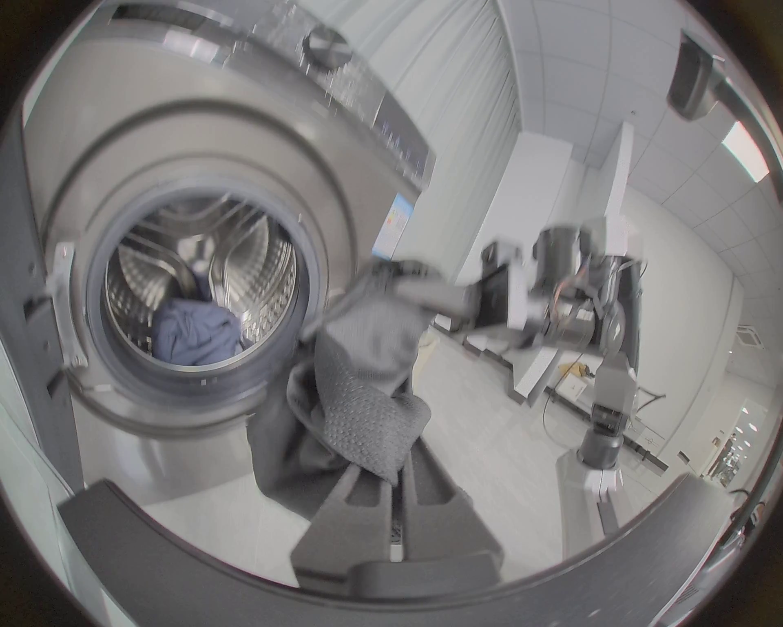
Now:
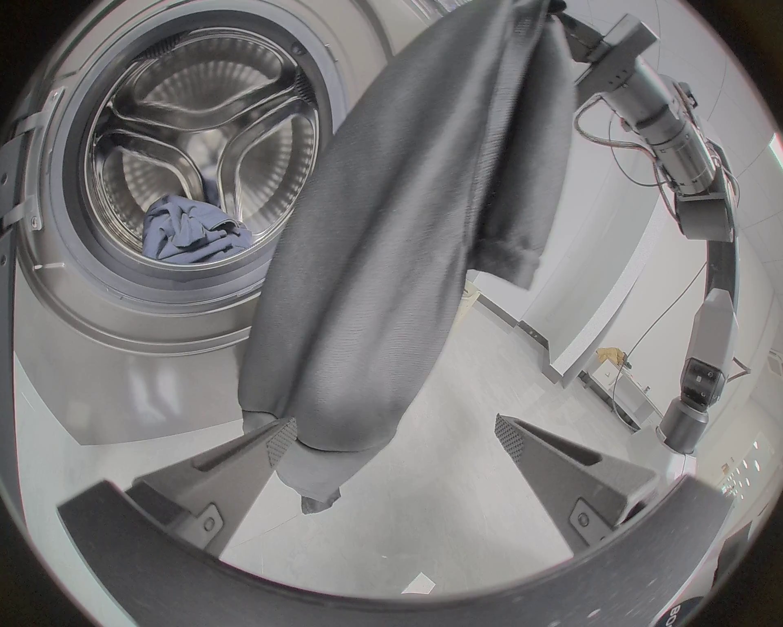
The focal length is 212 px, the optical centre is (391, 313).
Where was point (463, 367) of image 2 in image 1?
[430, 404]
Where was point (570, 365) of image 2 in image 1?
[533, 386]
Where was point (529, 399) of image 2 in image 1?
[495, 425]
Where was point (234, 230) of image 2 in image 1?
[229, 323]
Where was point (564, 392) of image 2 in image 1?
[531, 412]
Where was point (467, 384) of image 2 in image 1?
[435, 420]
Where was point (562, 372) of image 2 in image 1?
[525, 394]
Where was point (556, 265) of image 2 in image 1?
hidden
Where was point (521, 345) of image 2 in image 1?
[487, 372]
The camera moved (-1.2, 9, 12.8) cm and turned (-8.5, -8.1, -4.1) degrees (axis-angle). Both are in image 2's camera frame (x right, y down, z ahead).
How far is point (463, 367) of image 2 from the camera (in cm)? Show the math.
Same point in image 1: (430, 404)
Lens distortion: small
Without the rotation = (430, 404) rotated by (8.5, 8.1, 4.1) degrees = (454, 375)
Parallax in x = 454 − 463 = -9 px, too small to triangulate
Depth by eye ≈ 98.7 cm
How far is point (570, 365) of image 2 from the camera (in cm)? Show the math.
Same point in image 1: (533, 386)
Lens distortion: too large to triangulate
Depth by eye ≈ 132.8 cm
